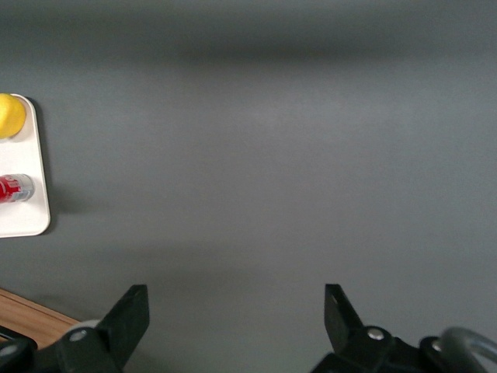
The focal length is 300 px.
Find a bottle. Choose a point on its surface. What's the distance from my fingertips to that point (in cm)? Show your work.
Where the fingertips would meet: pixel (233, 289), depth ≈ 15.5 cm
Bottle: pixel (18, 186), depth ≈ 53.5 cm
Ahead = object depth − fingertip depth = 53.5 − 15.5 = 38.0 cm
Right of the fingertips ≈ -41.3 cm
Down from the fingertips ≈ -5.5 cm
Distance = √(ahead² + right² + down²) = √(38.0² + (-41.3)² + (-5.5)²) = 56.4 cm
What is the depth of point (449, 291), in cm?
59.7
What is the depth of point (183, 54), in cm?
55.2
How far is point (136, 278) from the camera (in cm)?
58.5
